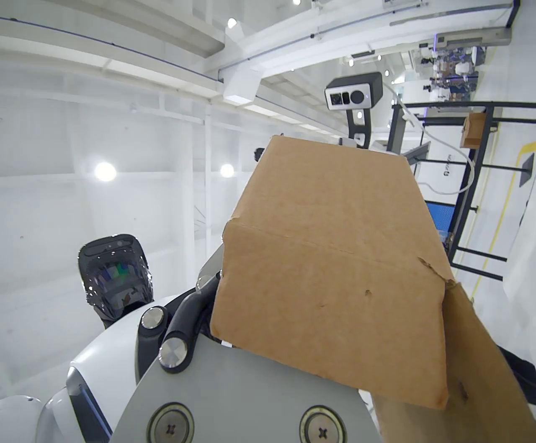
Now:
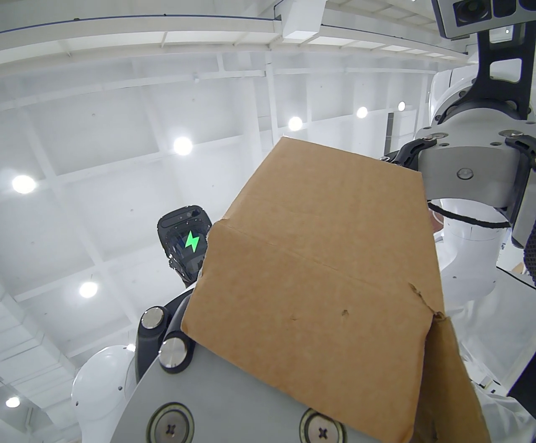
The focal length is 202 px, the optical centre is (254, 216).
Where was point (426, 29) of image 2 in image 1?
[332, 117]
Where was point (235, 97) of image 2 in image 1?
[171, 136]
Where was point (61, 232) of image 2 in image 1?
out of view
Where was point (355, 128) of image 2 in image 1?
hidden
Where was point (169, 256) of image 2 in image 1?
[88, 289]
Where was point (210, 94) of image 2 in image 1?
[145, 127]
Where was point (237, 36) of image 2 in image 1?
[183, 84]
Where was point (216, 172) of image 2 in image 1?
[138, 205]
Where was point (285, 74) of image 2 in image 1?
[223, 127]
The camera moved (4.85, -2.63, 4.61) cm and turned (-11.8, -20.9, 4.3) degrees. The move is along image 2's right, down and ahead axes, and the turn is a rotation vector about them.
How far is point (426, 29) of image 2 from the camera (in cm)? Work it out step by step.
Match in image 1: (332, 117)
Lens distortion: too large to triangulate
Depth: about 390.8 cm
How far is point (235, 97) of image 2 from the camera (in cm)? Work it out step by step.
Match in image 1: (171, 136)
Lens distortion: small
Without the rotation = (171, 136) rotated by (11.8, 20.9, -4.3) degrees = (238, 96)
Disparity in x = 238 - 235 = 3 px, too small to triangulate
Depth: about 342.4 cm
